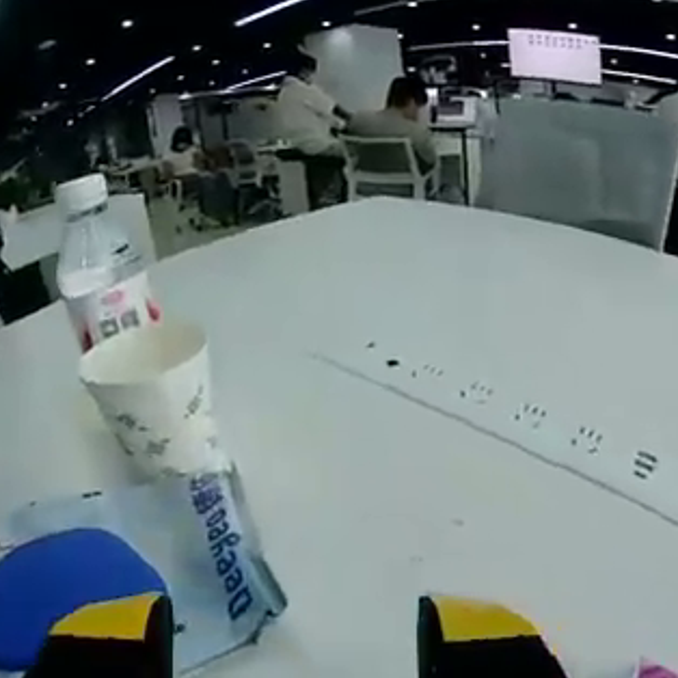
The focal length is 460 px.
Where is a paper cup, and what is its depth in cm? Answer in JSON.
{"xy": [139, 398], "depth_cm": 22.4}
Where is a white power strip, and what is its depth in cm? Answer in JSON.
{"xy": [627, 465], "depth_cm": 22.7}
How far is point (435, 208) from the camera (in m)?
0.829
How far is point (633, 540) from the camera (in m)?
0.183
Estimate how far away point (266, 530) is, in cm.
23.4
